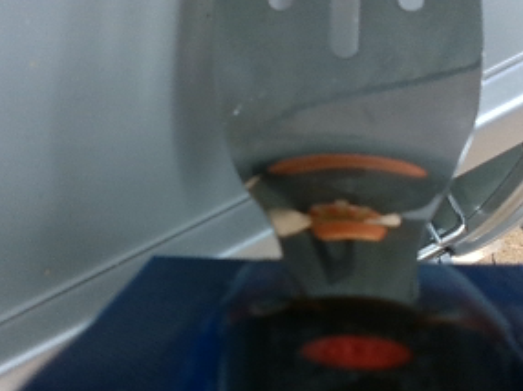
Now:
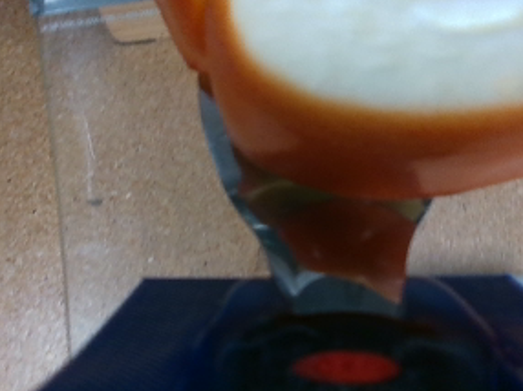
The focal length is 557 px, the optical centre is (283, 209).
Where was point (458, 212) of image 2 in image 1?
out of view
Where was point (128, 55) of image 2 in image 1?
out of view
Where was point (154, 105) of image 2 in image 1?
out of view
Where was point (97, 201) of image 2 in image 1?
out of view
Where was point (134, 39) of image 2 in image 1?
out of view
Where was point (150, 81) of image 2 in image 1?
out of view
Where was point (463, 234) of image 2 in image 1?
out of view
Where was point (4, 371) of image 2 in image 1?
out of view
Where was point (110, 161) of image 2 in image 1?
out of view
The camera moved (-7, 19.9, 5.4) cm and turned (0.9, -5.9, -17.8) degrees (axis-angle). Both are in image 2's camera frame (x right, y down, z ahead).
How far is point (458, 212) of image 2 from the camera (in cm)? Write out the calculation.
In image 1: out of view, so can't triangulate
Estimated depth ≈ 27.9 cm
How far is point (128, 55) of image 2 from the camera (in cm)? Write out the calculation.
In image 1: out of view, so can't triangulate
Estimated depth ≈ 29.2 cm
